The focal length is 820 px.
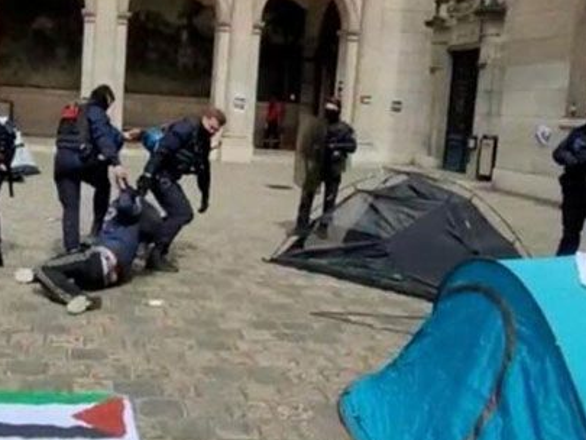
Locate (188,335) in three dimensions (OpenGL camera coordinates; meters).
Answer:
(-0.79, -0.87, -6.19)

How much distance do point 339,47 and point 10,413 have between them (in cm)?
2188

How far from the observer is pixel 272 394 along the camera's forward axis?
5067 mm

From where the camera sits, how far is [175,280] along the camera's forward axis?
7.97 meters

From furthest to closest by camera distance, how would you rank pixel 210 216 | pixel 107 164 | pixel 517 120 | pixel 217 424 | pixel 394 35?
pixel 394 35
pixel 517 120
pixel 210 216
pixel 107 164
pixel 217 424

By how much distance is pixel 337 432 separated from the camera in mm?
4549

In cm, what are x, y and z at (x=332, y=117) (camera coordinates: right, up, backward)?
(51, 136, -1102)

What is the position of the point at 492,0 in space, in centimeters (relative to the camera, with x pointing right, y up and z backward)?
(470, 518, -1980)

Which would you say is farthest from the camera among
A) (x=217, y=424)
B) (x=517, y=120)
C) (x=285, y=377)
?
(x=517, y=120)

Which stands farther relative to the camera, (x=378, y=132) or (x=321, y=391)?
(x=378, y=132)

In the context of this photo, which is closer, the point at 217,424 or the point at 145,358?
the point at 217,424

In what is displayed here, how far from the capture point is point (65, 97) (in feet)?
89.1

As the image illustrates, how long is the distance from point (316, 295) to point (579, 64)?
35.4 ft

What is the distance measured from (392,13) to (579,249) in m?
15.4

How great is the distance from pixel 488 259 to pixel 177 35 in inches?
990

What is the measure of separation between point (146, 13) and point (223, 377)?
2394 cm

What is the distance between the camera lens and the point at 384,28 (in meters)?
23.9

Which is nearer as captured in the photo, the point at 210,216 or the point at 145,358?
the point at 145,358

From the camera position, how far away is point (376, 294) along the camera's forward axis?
7.93 meters

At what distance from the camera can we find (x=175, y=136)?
313 inches

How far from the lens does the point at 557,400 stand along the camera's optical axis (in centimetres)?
360

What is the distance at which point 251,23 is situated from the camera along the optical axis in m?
22.9

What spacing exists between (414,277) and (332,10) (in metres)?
21.1
